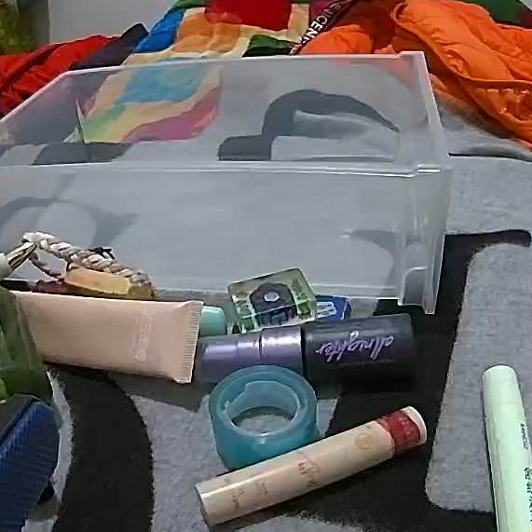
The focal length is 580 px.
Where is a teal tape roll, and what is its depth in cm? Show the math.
Pixel: (265, 412)
Endpoints: (213, 429), (315, 392)
Apparent size = √((315 − 213)² + (429 − 392)²) = 109 px
Actual size ≈ 3.9 cm
Distance from the camera = focal length × actual size / apparent size = 580 × 3.9 / 109 = 20.8 cm
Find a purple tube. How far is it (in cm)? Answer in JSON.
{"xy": [316, 351], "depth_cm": 22.0}
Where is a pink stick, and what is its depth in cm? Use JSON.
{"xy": [306, 468], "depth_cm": 18.1}
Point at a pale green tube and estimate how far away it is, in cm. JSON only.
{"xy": [521, 491], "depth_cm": 17.3}
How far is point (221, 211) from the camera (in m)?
0.26
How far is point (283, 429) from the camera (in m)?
0.19
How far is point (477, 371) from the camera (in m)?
0.24
